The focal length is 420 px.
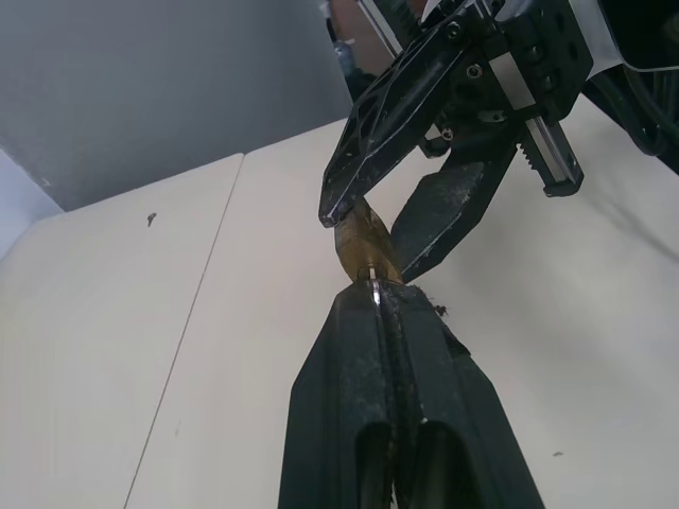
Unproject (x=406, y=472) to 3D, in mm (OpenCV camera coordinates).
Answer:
(10, 33, 63)

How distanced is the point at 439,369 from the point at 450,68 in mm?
99

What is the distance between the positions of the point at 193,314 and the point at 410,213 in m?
0.277

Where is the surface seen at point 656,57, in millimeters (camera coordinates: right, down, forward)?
(96, -61, 125)

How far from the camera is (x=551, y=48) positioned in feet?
0.407

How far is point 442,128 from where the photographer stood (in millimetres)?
148

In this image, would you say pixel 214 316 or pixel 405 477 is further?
pixel 214 316

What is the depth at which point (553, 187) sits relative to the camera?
150mm

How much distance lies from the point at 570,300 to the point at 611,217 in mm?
77

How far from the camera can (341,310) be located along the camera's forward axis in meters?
0.080

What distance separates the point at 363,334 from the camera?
0.072 meters

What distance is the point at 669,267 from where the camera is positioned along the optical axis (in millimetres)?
236

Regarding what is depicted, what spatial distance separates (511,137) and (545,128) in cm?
1.1

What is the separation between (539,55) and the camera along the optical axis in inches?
4.83

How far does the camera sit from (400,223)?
0.130m

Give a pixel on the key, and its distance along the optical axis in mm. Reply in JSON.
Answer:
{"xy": [375, 278], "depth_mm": 97}

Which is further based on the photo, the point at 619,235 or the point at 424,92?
the point at 619,235

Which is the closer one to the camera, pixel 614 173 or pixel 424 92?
pixel 424 92
